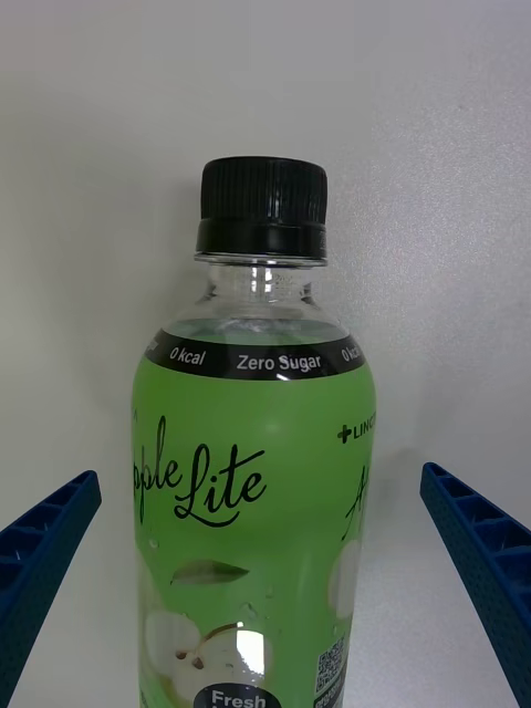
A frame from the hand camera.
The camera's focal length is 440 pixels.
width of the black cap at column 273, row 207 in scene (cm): 2.0
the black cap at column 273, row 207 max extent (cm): 2.9
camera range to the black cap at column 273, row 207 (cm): 9.3
